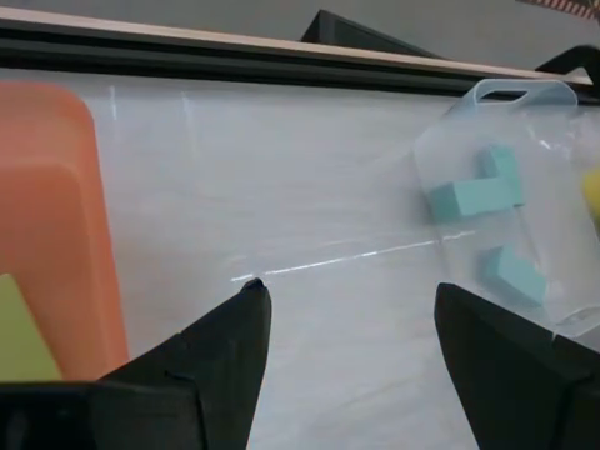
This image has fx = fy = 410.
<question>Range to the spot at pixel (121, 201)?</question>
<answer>Roughly 251 mm</answer>
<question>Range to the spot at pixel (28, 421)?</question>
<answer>Roughly 36 mm</answer>
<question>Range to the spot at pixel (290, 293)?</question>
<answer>Roughly 278 mm</answer>
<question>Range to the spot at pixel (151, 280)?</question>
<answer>Roughly 246 mm</answer>
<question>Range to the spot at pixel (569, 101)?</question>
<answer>Roughly 358 mm</answer>
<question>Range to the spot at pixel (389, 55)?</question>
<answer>Roughly 374 mm</answer>
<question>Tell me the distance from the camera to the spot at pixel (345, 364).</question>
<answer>Roughly 280 mm</answer>
